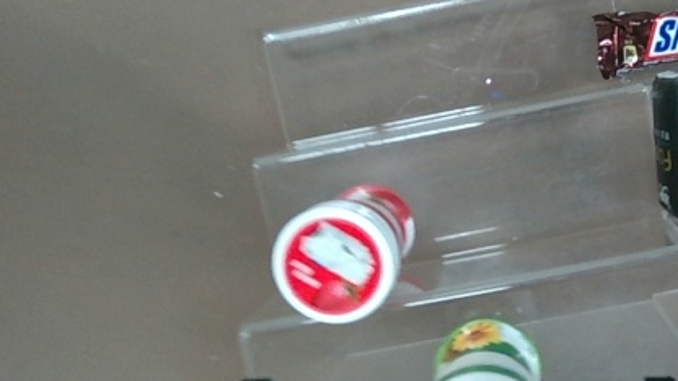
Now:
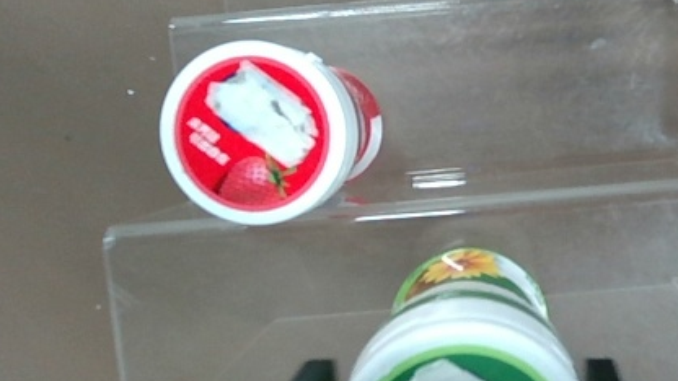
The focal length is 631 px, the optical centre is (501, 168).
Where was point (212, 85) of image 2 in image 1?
[303, 238]
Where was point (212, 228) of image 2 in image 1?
[313, 323]
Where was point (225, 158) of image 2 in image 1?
[317, 284]
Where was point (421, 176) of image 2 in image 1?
[447, 255]
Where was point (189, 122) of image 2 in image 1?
[291, 262]
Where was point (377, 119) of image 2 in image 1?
[410, 220]
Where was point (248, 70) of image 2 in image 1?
[325, 227]
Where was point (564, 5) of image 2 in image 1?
[537, 120]
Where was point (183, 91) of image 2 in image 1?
[285, 242]
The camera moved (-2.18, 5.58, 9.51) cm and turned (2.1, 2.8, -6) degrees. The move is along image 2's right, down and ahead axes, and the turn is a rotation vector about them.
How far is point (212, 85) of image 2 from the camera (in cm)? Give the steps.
In image 1: (303, 238)
Lens distortion: small
Corrected for the turn = (303, 238) rotated by (-2.1, -2.8, 6) degrees = (260, 240)
Disparity in y = 240 - 85 = 155 px
Pixels from centre = 240 - 168 = 72 px
Depth = (focal length * move down - pixels from centre * move ahead) / disparity = (631 * 5.58 - 72 * 9.51) / 155 = (3520.98 - 684.72) / 155 = 2836.26 / 155 = 18.3 cm
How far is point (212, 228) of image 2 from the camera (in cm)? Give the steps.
In image 1: (313, 323)
Lens distortion: small
Corrected for the turn = (313, 323) rotated by (-2.1, -2.8, 6) degrees = (260, 328)
Disparity in y = 328 - 228 = 100 px
Pixels from centre = 328 - 168 = 160 px
Depth = (focal length * move down - pixels from centre * move ahead) / disparity = (631 * 5.58 - 160 * 9.51) / 100 = (3520.98 - 1521.6) / 100 = 1999.38 / 100 = 20.0 cm
